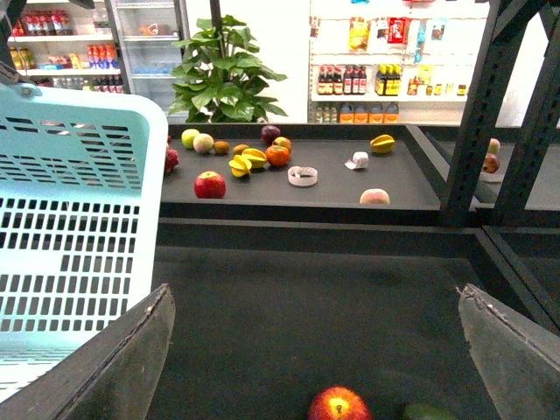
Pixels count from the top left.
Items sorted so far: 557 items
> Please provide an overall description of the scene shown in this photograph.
The photograph shows a shop-like setting with dark display surfaces, on which colourful items resembling fruit are scattered. A pale, perforated basket-like object stands on the left, and grey gripper fingers are visible at the edges. In the background, there are shelves of bottles and other goods, along with a leafy green plant.
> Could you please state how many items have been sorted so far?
A total of 557 items have been sorted so far.
> What depth does the camera see the raised back shelf at (402, 197) at, in centimetres?
About 104.0 cm
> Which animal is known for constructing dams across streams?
The beaver
> How far is the apple at (340, 405) to the spot at pixel (6, 273), in centimetres?
About 45.7 cm
> need distance the spot at pixel (15, 332) to the spot at pixel (135, 130)
(in centimetres)
About 30.2 cm
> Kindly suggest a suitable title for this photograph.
Scattered Produce on Dark Store Displays
> From the spot at pixel (488, 324), how far is the raised back shelf at (402, 197), in centimetres?
About 100.8 cm
